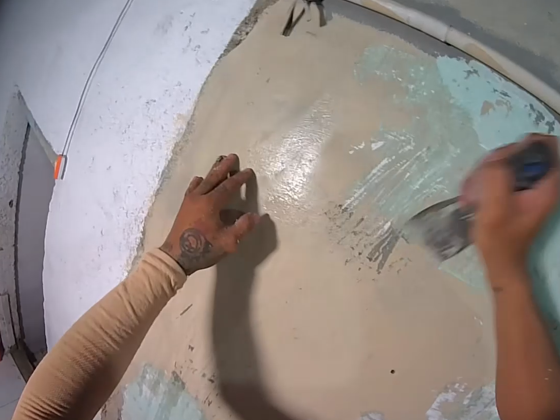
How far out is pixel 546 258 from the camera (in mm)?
282

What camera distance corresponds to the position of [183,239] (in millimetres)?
350

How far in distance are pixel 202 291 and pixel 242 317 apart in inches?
3.15

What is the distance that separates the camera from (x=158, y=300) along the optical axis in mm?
320

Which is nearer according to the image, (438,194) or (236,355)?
(438,194)

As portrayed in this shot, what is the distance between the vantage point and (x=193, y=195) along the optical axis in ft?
1.231

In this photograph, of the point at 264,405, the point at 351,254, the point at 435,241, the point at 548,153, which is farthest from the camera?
the point at 264,405

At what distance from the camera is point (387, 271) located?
1.198 ft

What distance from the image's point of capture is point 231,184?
1.289 feet

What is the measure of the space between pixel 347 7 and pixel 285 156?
0.744ft

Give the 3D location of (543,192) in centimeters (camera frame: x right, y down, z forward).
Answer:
(20.0, -1.4, 18.0)

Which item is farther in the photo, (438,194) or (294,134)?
(294,134)

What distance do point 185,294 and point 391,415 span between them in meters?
0.377

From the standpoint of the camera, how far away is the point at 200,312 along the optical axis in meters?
0.491

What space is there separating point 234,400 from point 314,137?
455 mm

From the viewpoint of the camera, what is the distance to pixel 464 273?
327mm

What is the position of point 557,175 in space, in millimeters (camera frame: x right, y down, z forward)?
(213, -28, 174)

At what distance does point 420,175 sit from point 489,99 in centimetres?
13.1

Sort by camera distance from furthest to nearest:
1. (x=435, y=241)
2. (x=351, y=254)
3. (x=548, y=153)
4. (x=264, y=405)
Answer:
(x=264, y=405), (x=351, y=254), (x=435, y=241), (x=548, y=153)

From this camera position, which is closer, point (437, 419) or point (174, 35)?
point (437, 419)

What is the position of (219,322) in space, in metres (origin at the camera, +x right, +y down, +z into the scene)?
(-0.099, 0.178, 0.476)

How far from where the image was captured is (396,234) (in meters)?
0.359

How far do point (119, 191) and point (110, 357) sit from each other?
37.1 centimetres
